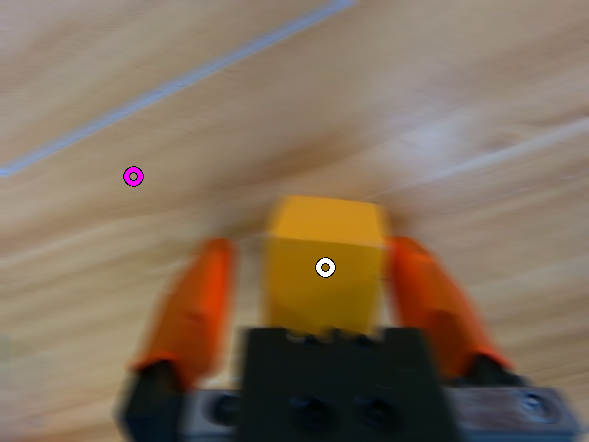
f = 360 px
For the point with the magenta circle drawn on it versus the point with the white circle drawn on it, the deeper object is the point with the magenta circle drawn on it.
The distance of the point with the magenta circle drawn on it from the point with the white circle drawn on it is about 9.3cm.
